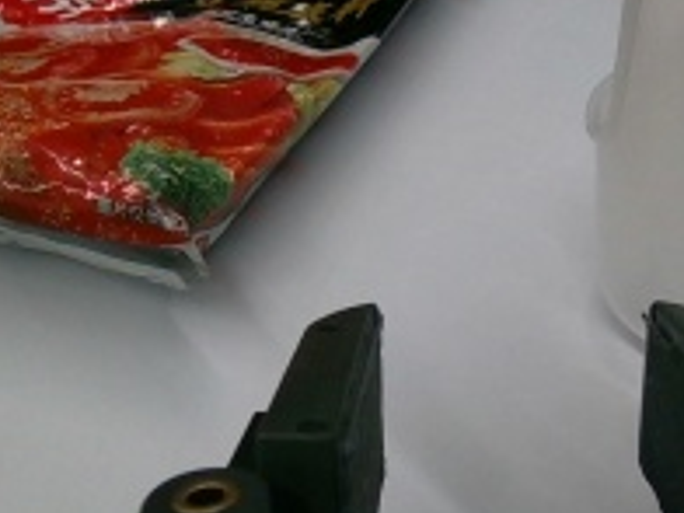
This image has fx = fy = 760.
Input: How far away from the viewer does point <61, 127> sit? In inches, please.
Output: 7.8
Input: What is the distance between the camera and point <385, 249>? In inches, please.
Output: 7.9
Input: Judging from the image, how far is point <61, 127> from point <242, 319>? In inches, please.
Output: 2.5
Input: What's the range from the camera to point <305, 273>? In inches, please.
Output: 7.8
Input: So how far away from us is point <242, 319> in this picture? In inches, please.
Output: 7.5
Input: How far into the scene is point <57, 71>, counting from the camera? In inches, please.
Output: 8.6
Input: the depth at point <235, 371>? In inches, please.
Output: 7.0
